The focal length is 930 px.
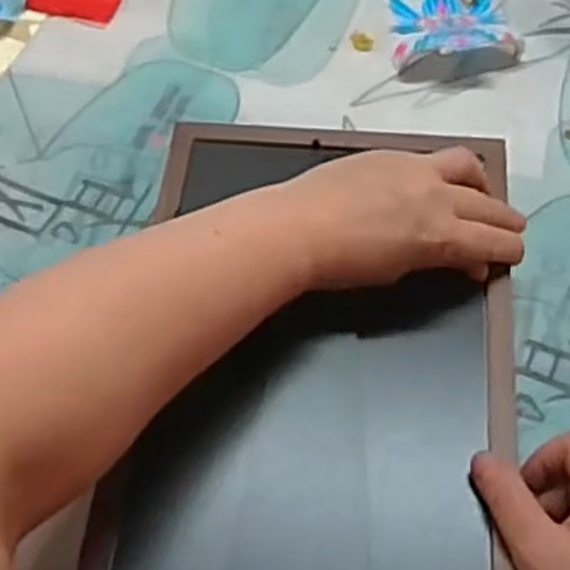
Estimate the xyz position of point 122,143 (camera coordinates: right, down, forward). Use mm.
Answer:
(-107, -94, 614)

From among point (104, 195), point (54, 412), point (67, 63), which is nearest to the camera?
point (54, 412)

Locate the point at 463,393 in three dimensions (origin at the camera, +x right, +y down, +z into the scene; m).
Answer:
(0.090, 0.054, 0.469)

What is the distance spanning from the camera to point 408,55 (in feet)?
2.094

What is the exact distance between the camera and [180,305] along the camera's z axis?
393 millimetres

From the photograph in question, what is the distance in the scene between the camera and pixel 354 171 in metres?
0.470

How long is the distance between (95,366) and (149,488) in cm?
10.3

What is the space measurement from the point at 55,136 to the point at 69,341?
0.300 metres

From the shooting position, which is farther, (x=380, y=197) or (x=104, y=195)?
(x=104, y=195)

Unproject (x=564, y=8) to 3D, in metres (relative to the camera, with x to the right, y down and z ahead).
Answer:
(0.200, -0.198, 0.654)

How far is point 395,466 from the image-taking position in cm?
45.1

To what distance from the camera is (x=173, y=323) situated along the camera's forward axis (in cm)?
39.1

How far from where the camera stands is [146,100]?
0.632 meters

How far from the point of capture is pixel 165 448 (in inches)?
17.84

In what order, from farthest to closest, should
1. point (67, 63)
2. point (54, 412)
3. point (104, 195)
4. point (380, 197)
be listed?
point (67, 63)
point (104, 195)
point (380, 197)
point (54, 412)

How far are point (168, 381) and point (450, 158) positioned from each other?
195mm

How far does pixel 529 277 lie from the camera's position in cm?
55.5

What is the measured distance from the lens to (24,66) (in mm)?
660

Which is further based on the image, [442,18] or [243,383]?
[442,18]

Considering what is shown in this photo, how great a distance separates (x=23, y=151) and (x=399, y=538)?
0.358 metres

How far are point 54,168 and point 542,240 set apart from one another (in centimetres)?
31.5

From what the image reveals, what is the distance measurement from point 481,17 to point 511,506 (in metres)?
0.388
